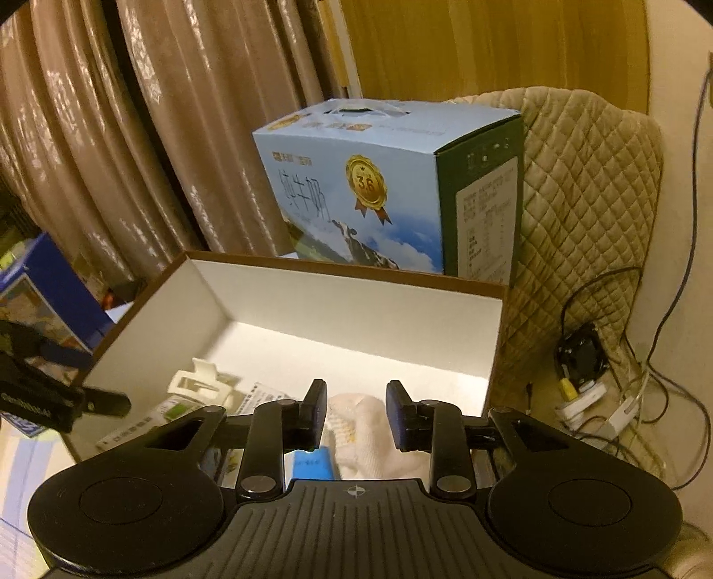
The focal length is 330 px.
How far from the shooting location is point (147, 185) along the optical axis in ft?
3.647

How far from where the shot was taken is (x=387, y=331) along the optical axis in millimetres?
291

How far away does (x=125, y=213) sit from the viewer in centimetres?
123.3

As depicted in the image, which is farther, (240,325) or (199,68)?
(199,68)

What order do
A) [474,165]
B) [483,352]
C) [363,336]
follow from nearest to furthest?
[474,165]
[483,352]
[363,336]

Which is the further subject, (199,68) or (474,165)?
(199,68)

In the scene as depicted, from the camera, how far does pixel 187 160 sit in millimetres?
1120

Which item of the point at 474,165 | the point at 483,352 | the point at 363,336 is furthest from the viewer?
the point at 363,336

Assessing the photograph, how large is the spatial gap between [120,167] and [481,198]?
144.6cm

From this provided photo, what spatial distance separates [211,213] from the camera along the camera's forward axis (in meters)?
1.303

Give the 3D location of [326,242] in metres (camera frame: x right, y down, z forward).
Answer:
(-0.033, -0.074, 0.368)

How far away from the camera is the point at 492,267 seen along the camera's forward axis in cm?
28.9

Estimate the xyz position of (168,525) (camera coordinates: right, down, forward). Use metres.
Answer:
(-0.032, 0.037, 0.041)

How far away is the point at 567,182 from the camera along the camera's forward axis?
0.374 meters

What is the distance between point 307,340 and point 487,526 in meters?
0.329

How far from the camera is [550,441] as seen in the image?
2.62 inches

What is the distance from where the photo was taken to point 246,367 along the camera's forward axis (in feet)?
1.171

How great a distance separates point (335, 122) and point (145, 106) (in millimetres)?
1226

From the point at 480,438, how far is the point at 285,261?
0.774 feet

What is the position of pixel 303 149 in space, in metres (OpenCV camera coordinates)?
(-0.049, -0.149, 0.286)

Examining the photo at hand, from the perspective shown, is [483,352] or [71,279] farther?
[71,279]

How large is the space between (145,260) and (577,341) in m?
1.794

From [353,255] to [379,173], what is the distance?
119 mm
